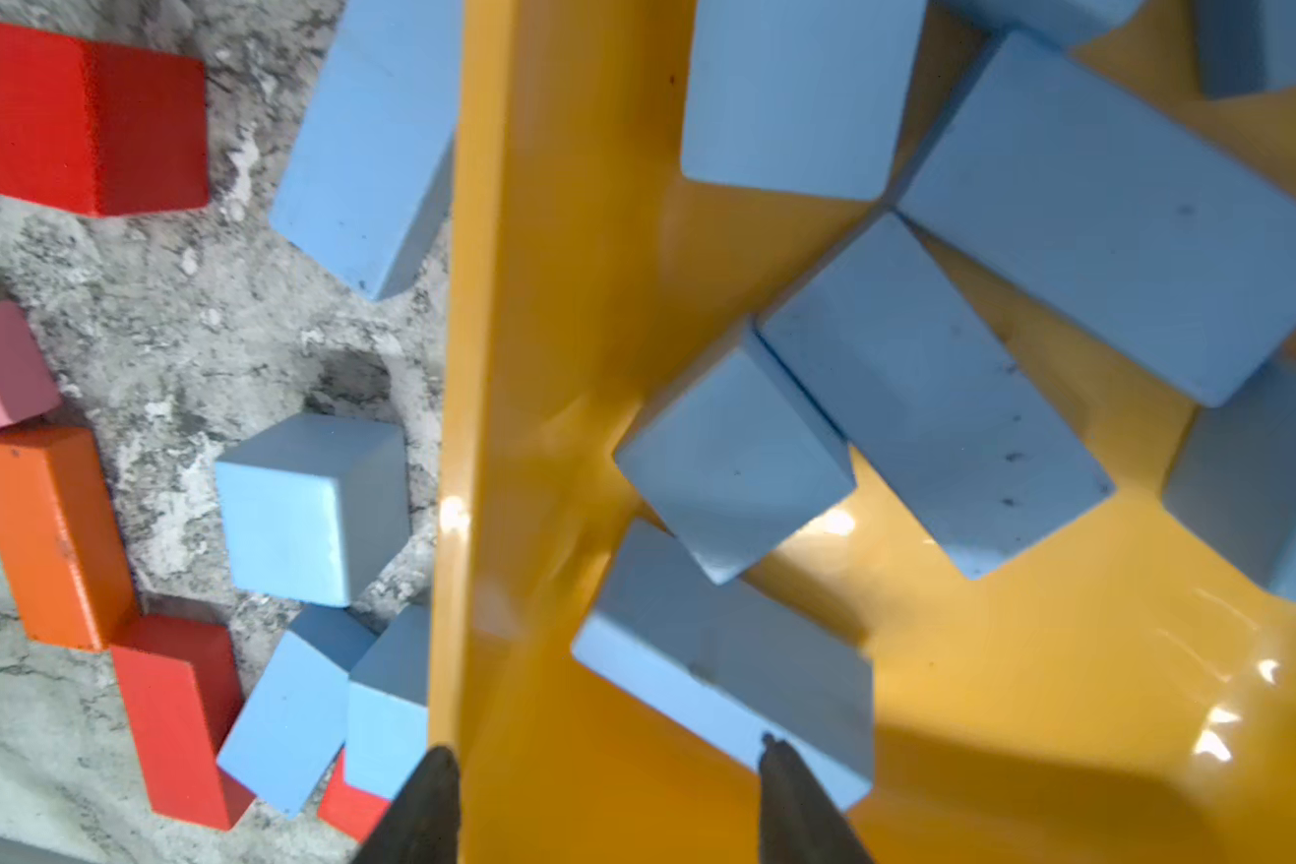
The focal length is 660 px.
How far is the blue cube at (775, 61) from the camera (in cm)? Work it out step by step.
Actual span ≈ 3.0 cm
Opposite edges: (692, 51), (909, 77)
Span in the image = √((909 − 692)² + (77 − 51)²) = 219 px
Depth = focal length × actual span / span in the image = 660 × 3.0 / 219 = 9.0 cm
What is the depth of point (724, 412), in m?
0.113
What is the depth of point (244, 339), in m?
0.165
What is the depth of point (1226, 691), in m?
0.133
